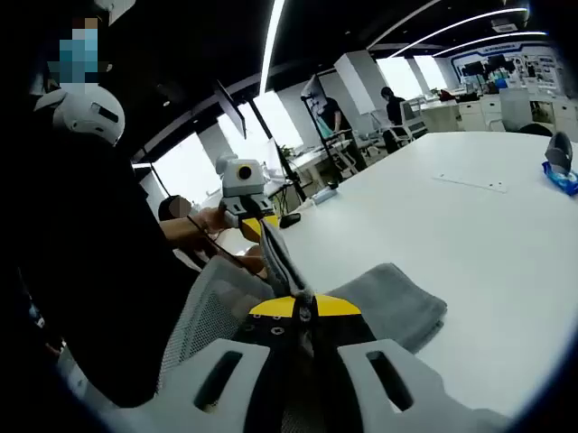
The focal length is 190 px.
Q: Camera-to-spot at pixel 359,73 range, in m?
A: 3.41
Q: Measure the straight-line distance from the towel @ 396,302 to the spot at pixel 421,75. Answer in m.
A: 6.77
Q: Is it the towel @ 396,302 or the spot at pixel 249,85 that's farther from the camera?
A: spot at pixel 249,85
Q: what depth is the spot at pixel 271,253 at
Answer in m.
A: 0.16
